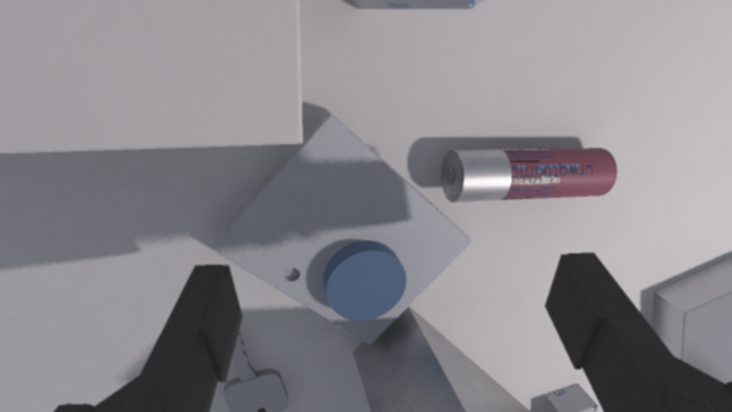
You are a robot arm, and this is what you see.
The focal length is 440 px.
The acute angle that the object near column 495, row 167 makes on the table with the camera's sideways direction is 4 deg.
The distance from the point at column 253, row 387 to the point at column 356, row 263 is 8.4 cm.
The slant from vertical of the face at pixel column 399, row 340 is 0 deg.
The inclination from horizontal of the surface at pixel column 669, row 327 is 90 deg.
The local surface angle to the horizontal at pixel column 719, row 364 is 0 deg.
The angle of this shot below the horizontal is 62 deg.
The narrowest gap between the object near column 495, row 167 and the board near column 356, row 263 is 0.6 cm.
